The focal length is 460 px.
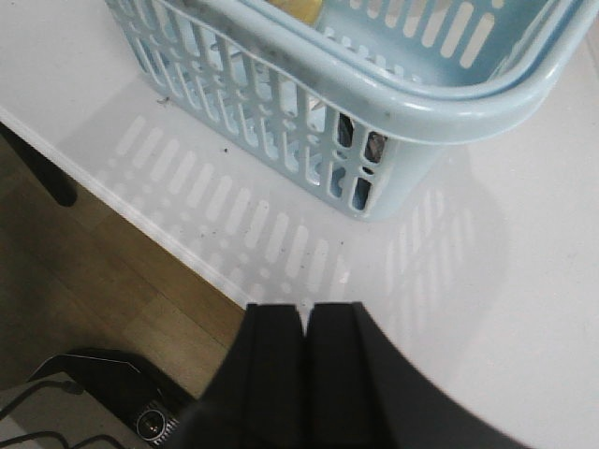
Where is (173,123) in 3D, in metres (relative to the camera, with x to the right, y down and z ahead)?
(-0.106, -0.078, 0.398)

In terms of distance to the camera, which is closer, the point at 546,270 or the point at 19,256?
the point at 546,270

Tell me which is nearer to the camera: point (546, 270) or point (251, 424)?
point (251, 424)

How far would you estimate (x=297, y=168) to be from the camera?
354mm

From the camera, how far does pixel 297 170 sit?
0.35m

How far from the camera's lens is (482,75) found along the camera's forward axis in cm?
38.1

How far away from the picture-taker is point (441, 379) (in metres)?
0.32

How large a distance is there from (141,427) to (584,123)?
0.90 metres

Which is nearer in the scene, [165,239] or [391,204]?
[391,204]

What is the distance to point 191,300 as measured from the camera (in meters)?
1.13

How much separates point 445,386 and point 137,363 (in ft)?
2.96

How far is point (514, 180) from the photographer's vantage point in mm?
386

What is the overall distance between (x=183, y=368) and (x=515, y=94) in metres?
1.02

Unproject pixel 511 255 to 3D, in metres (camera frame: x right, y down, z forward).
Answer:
(0.166, 0.032, 0.357)

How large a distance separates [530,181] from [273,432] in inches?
14.86

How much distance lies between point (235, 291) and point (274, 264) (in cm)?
3.5

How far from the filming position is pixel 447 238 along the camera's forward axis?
362mm

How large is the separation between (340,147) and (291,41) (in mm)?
87

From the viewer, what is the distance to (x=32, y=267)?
1.15 metres

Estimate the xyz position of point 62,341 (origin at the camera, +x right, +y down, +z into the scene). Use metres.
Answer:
(-0.542, 0.297, 1.076)

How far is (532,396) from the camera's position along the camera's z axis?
12.40 inches

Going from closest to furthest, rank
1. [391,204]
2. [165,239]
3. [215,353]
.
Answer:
[391,204] < [165,239] < [215,353]

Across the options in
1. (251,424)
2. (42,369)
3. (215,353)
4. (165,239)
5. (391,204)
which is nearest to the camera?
(251,424)
